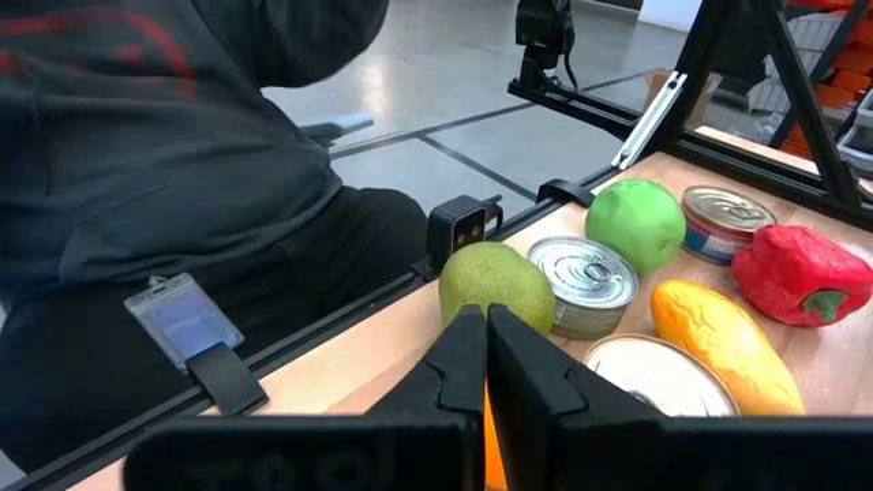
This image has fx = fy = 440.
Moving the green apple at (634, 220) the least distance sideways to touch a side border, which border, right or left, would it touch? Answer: right
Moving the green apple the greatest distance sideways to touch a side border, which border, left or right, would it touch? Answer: left
